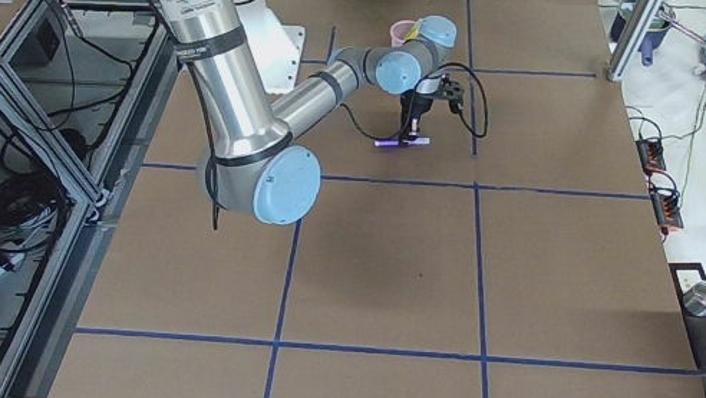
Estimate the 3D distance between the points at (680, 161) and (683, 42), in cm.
52.1
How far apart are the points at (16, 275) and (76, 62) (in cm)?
118.9
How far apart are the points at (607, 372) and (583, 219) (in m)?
0.343
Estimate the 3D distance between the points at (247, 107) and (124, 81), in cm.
206.3
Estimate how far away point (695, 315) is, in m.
1.085
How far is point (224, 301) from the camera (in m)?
1.074
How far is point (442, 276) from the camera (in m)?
1.109
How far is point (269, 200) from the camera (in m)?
0.734
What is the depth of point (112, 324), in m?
1.046
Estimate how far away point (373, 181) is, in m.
1.246
